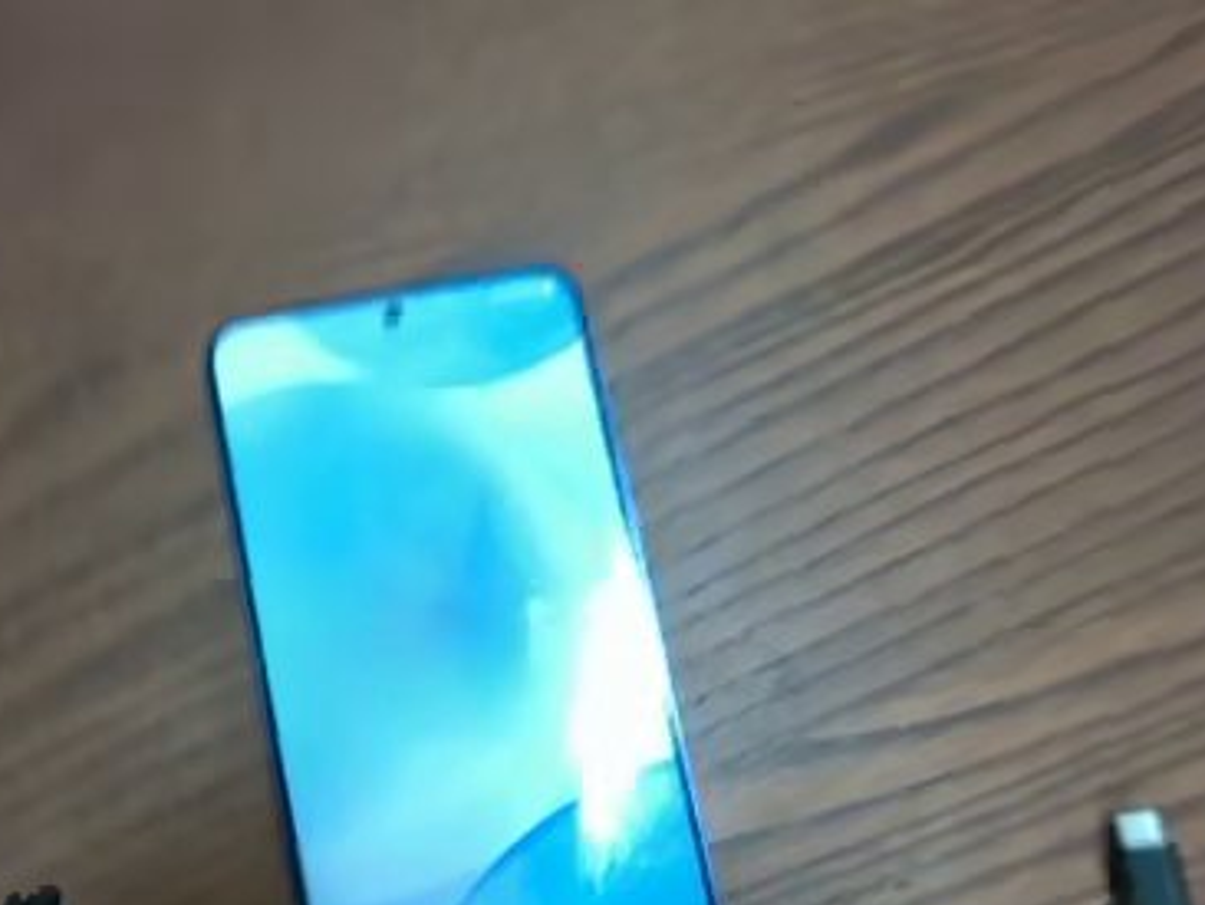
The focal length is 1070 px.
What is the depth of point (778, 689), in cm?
21.5
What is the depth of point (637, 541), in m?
0.208
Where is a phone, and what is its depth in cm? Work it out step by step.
Location: (485, 775)
Edge pixels: (274, 743), (667, 664)
Apparent size = √((667 - 274)² + (743 - 664)²) = 401 px
Actual size ≈ 7.5 cm
Distance from the camera = focal length × actual size / apparent size = 1070 × 7.5 / 401 = 20.0 cm
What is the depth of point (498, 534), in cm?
20.6
